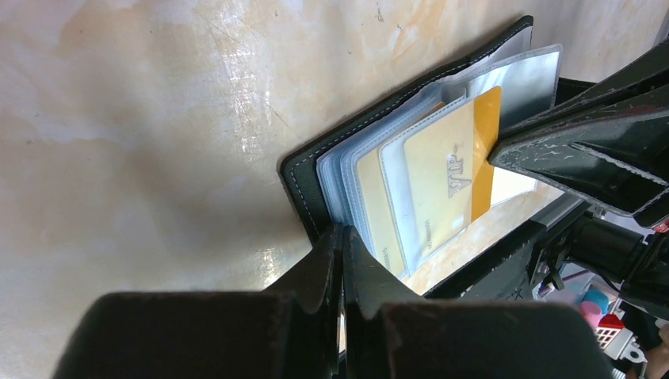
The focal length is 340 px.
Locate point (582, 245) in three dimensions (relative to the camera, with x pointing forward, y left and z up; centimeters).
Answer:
(39.1, -29.0, -6.5)

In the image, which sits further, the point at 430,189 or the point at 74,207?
the point at 430,189

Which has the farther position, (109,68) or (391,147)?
(391,147)

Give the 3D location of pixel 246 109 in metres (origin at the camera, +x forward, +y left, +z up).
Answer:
(0.107, 0.027, 0.025)

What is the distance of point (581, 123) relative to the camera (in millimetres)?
152

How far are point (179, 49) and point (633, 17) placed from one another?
1.189 feet

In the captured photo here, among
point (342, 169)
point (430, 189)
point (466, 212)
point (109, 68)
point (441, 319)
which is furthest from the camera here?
point (466, 212)

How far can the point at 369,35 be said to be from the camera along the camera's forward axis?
0.125m

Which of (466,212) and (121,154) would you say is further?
(466,212)

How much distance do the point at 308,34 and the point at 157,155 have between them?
5.9 cm

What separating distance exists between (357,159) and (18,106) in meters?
0.094

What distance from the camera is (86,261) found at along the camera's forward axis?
96 mm

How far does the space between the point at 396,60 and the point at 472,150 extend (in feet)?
0.195

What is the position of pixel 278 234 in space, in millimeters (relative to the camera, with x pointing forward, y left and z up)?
(136, 22, -18)

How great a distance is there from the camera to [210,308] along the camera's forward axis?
0.033 m

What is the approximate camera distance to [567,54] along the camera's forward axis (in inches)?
9.11

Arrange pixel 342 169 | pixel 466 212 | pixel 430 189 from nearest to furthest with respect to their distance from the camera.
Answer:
pixel 342 169 < pixel 430 189 < pixel 466 212

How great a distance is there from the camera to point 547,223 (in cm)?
36.4

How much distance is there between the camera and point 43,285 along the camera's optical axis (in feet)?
0.302

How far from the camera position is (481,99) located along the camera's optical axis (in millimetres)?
151

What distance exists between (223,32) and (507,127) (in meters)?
0.142

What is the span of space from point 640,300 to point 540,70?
0.326 m

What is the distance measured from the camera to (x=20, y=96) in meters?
0.075
